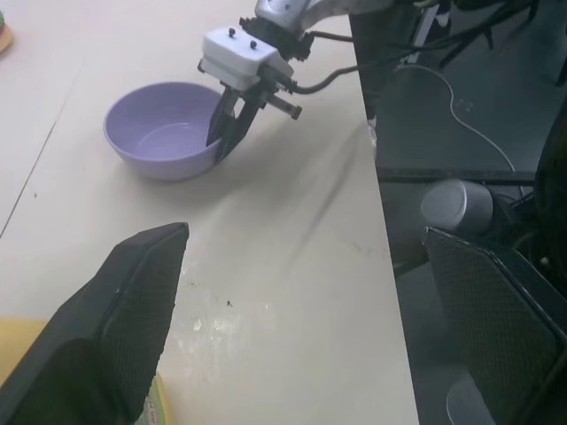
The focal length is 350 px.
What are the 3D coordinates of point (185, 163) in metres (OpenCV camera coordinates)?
(-0.092, -0.048, 0.330)

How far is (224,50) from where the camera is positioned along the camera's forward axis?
0.275 m

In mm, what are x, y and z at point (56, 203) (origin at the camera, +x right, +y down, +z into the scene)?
(-232, -11, 352)

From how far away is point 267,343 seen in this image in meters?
0.285

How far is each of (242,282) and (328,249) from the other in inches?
3.38

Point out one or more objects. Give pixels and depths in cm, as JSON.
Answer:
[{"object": "bowl", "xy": [164, 133], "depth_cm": 38.9}]

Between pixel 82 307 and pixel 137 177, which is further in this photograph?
pixel 137 177

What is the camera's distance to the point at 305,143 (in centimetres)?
39.8

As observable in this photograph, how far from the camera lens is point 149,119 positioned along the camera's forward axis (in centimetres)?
38.6

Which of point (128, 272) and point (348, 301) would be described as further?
point (348, 301)

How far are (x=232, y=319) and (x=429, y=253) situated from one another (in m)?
0.226

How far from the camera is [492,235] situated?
1.379 ft

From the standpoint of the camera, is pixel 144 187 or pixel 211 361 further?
pixel 144 187

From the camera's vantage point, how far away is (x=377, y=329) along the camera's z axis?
0.293 m

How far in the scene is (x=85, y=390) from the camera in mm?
57

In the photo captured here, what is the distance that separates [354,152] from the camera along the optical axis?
0.393m

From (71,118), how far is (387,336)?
16.73 inches

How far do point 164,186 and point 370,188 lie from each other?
21.6 cm
